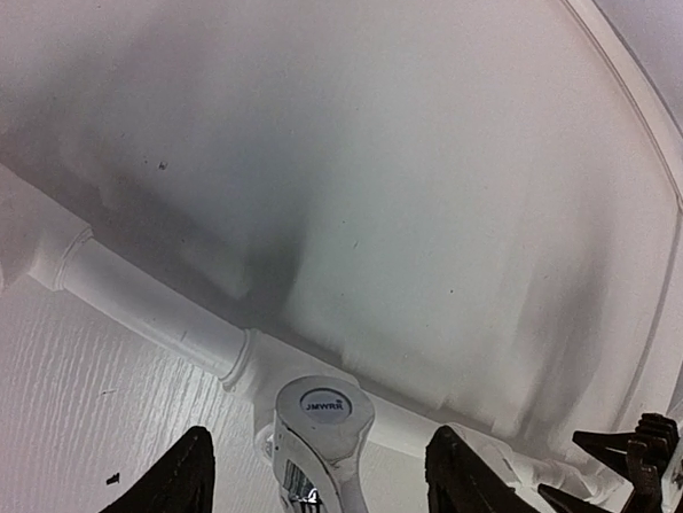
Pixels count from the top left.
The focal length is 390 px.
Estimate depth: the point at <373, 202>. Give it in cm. 21.5
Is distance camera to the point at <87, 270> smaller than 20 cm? yes
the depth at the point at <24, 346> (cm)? 14.4
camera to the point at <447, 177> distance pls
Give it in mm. 234
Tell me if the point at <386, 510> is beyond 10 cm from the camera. yes
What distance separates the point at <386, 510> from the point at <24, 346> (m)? 0.247
